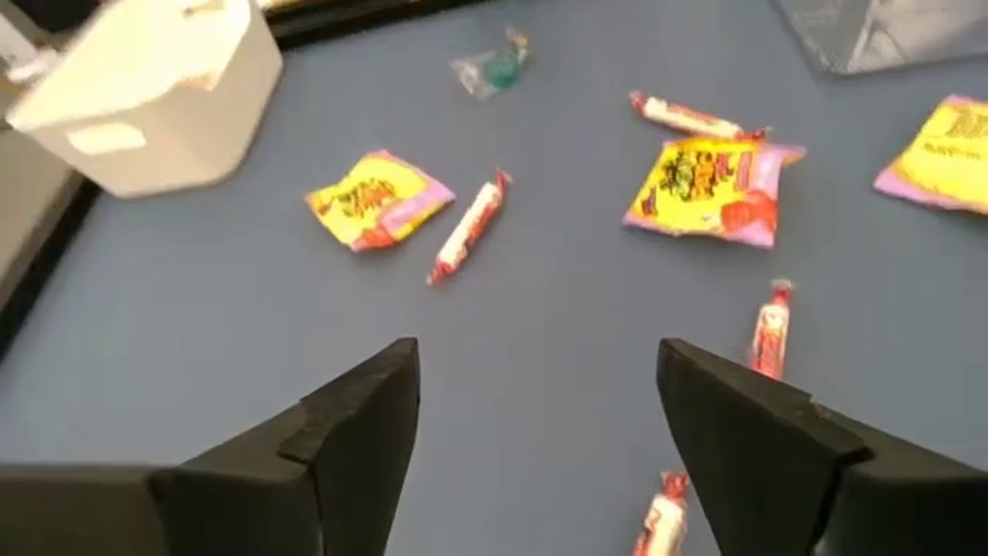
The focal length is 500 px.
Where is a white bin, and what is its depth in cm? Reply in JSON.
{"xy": [145, 108], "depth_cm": 33.9}
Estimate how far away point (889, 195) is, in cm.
25.9
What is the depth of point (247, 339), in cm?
30.0
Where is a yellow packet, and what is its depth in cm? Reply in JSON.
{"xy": [372, 209], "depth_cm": 32.3}
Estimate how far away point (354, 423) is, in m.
0.069
